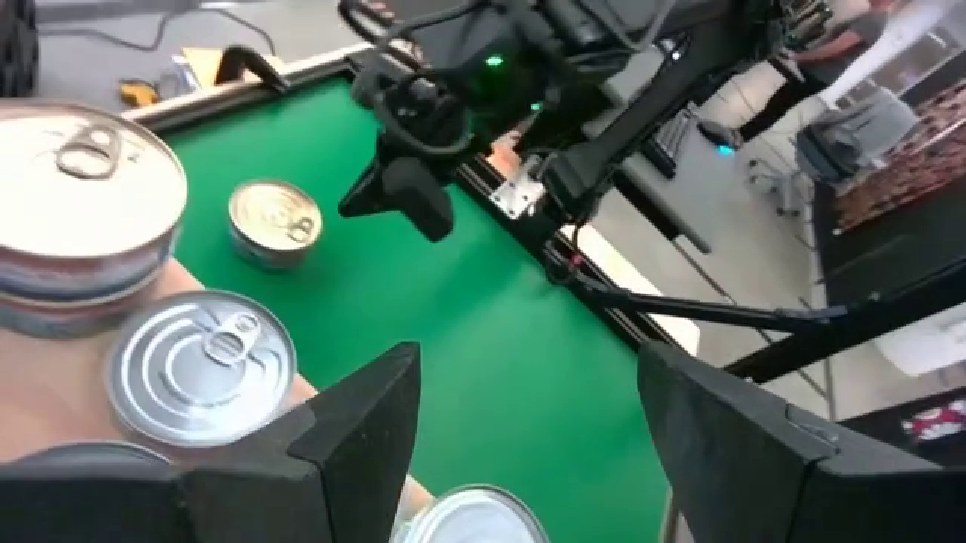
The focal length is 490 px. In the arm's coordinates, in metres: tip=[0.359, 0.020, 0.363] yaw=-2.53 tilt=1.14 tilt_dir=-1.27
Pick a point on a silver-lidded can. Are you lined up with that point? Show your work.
Silver-lidded can: pixel (92, 174)
Spot straight below the gripper: below the image
Offset right in the image ≈ -0.129 m
Offset up in the image ≈ 0.107 m
Image right, in the arm's axes = (cos(yaw), sin(yaw)) = (cos(-2.53), sin(-2.53)) = (-0.819, -0.574)
Image up, in the arm's axes = (-sin(yaw), cos(yaw)) = (0.574, -0.819)
Move = offset right * image right + offset up * image up = -0.129 * (-0.819, -0.574) + 0.107 * (0.574, -0.819) = (0.167, -0.014) m
Target = tip + move = (0.359, 0.020) + (0.167, -0.014) = (0.526, 0.006) m
Distance to move = sqrt(0.167^2 + (-0.014)^2) = 0.168 m
Lined up (within 0.02 m)? 0.168 >= 0.02, so no
